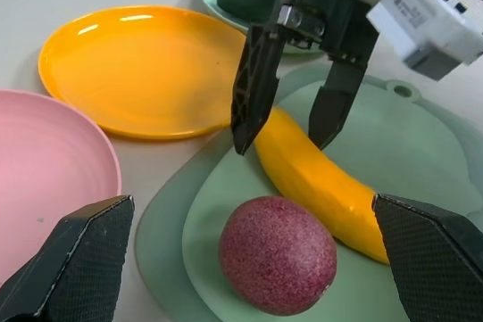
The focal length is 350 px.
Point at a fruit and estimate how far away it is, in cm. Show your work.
Location: (277, 251)
Opposite edges: (229, 218), (323, 292)
Apparent size = sqrt((323 - 229)**2 + (292 - 218)**2) = 120 px
Actual size ~ 5.6 cm
Depth = focal length * actual size / apparent size = 350 * 5.6 / 120 = 16.3 cm
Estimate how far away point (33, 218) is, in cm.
20.8
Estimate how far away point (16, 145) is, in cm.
24.1
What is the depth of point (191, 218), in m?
0.22
